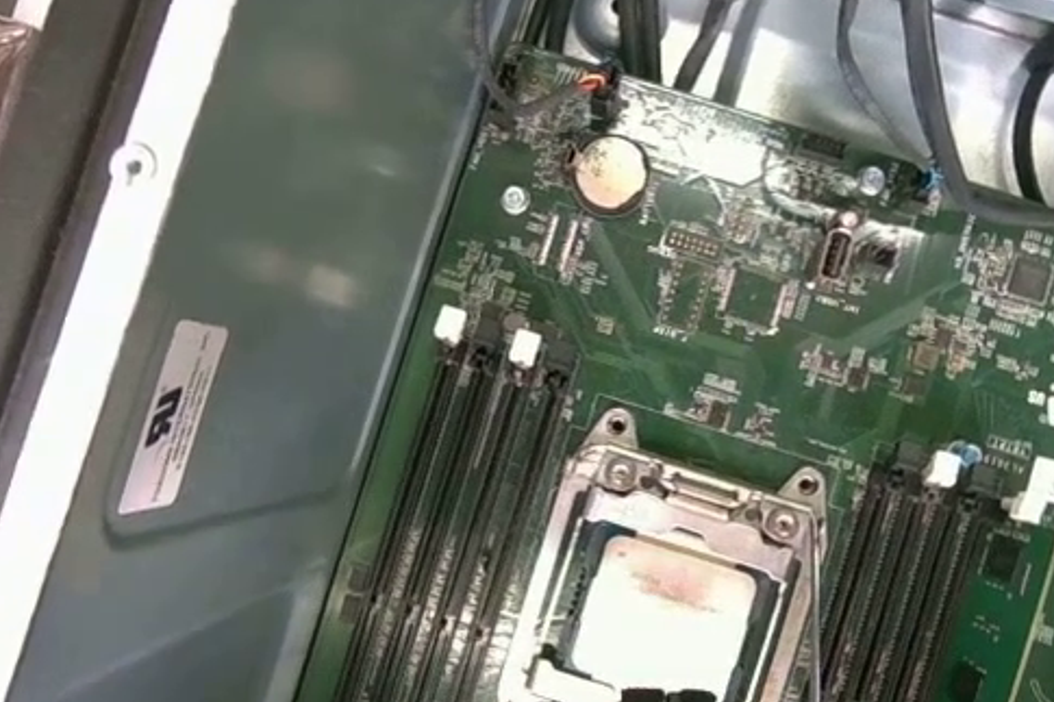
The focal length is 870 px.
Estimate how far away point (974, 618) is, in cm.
22.7
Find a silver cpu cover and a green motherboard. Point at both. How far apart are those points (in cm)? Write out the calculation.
Silver cpu cover: at (672, 581), depth: about 23.2 cm
Green motherboard: at (1005, 424), depth: about 24.2 cm
Offset across the image: about 10.3 cm
Depth offset = 24.2 - 23.2 = 1.0 cm
Straight-line distance = sqrt(offset across the image^2 + depth offset^2) = sqrt(10.3^2 + 1.0^2) = 10.3 cm
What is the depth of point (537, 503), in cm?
24.0
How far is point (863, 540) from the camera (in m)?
0.237
